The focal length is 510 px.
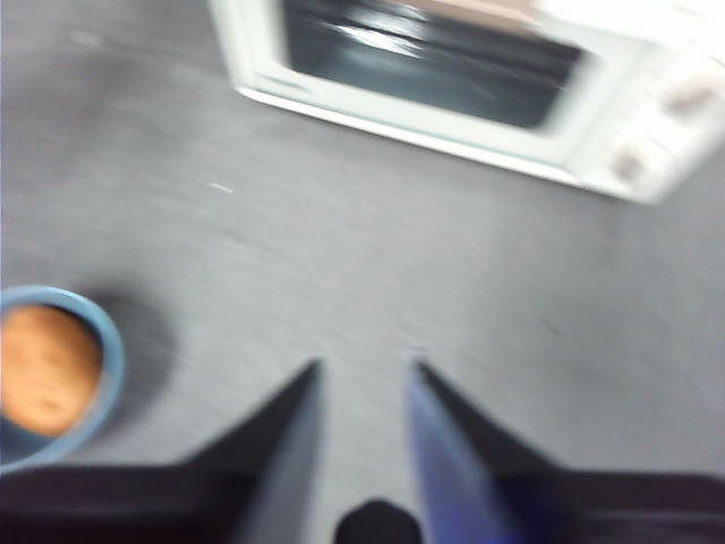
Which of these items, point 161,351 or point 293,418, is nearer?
point 293,418

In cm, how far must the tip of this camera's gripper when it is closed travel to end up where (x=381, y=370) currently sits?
26.7

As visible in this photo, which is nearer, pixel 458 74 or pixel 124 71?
pixel 458 74

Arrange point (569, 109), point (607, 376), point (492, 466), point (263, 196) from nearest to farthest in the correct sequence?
point (492, 466) → point (569, 109) → point (607, 376) → point (263, 196)

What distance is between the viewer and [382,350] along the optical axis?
1.316 feet

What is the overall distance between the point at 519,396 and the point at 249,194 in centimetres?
28.0

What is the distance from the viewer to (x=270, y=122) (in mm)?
479

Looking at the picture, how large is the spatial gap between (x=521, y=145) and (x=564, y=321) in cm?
14.8

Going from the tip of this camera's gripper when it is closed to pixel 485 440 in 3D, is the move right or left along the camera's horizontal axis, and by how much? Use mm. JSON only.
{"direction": "right", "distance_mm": 20}

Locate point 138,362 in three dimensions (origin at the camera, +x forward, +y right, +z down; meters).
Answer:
(0.387, -0.175, 0.069)

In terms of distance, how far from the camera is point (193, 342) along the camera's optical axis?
395 mm

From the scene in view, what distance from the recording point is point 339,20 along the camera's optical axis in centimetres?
36.1

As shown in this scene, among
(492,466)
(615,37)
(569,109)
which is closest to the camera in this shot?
(492,466)

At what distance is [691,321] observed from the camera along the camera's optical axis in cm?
42.6

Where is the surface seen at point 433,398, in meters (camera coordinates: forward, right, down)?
(0.105, 0.013, 0.026)

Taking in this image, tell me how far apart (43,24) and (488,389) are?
55.1cm

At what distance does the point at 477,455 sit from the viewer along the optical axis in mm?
84

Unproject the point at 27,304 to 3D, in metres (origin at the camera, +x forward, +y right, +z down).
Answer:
(0.350, -0.234, 0.023)

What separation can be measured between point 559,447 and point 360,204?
9.87 inches

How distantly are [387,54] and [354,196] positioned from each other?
0.404 feet

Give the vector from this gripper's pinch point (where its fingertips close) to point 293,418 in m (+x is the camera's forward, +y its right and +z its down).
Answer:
(-0.040, -0.014, 0.001)

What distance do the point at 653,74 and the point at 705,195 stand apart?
21.2 centimetres

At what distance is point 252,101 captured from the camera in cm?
48.7

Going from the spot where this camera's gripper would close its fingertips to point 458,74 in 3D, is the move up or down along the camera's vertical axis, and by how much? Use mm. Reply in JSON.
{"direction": "up", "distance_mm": 169}

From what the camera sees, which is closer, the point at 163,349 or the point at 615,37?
the point at 615,37

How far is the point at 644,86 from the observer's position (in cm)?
33.1

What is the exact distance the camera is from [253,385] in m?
0.386
